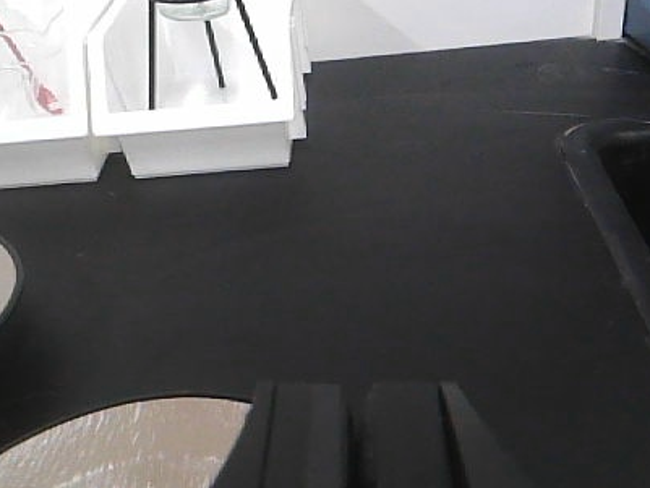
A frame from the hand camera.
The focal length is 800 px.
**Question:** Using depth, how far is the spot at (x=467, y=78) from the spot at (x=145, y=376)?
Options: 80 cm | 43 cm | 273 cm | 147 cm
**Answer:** 43 cm

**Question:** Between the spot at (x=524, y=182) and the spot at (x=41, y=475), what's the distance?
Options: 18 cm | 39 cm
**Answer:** 39 cm

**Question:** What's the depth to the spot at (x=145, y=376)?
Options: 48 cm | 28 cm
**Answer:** 48 cm

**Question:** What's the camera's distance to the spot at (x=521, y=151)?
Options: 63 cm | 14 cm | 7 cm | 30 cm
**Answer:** 63 cm

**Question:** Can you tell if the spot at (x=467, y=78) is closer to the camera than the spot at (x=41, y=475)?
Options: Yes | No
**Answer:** No

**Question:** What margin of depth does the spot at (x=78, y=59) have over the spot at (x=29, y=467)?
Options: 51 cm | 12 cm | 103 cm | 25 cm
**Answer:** 25 cm

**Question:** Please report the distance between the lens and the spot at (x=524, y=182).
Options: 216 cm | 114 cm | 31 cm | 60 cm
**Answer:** 60 cm

